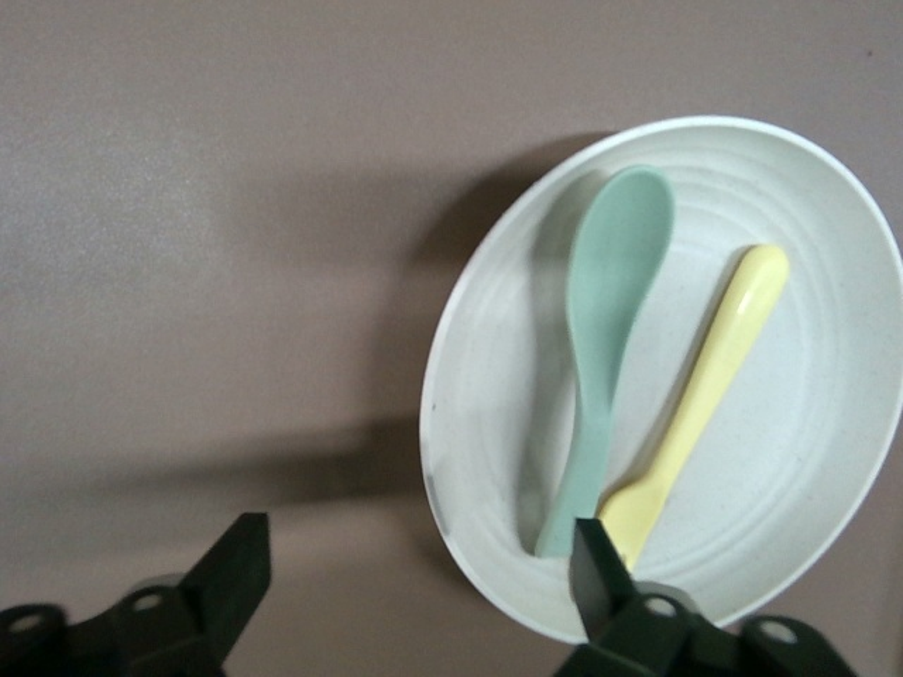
> Mirror this picture across its horizontal midline: is the grey-green spoon at pixel column 622, row 239 now right or left of centre?
Right.
> To get the grey-green spoon at pixel column 622, row 239 out of the picture by the longest sideways route, do I slide it left or right?
Left.
